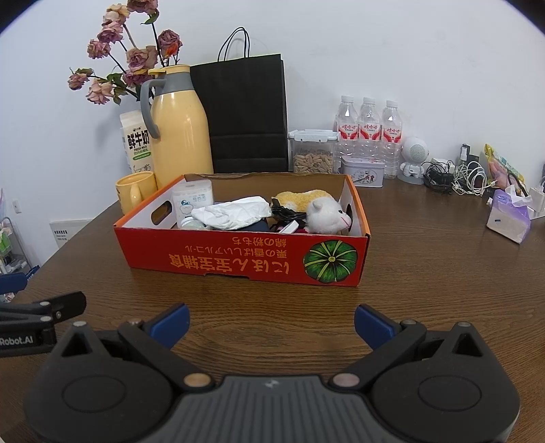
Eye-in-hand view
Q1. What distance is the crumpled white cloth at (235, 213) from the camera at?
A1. 34.2 cm.

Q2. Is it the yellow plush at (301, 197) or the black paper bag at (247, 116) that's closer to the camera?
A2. The yellow plush.

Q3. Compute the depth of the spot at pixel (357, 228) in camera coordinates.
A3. 30.2 cm.

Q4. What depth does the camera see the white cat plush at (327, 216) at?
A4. 32.4 cm.

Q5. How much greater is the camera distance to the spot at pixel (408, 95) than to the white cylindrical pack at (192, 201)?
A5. 18.9 cm.

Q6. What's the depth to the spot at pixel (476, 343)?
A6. 6.0 cm.

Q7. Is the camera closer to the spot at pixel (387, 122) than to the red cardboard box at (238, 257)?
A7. No.

